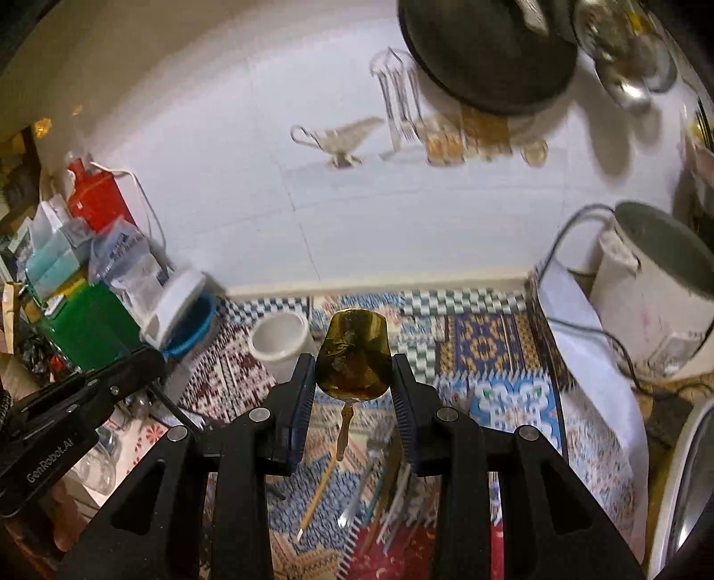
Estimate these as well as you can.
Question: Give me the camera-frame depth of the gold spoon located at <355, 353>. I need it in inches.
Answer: Around 4.2 in.

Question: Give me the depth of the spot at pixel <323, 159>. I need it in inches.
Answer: Around 14.4 in.

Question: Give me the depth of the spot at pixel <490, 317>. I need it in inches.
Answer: Around 16.5 in.

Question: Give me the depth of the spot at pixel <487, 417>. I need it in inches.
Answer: Around 11.6 in.

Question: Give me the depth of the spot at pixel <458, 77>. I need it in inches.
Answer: Around 8.4 in.

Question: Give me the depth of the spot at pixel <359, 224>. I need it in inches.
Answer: Around 16.9 in.

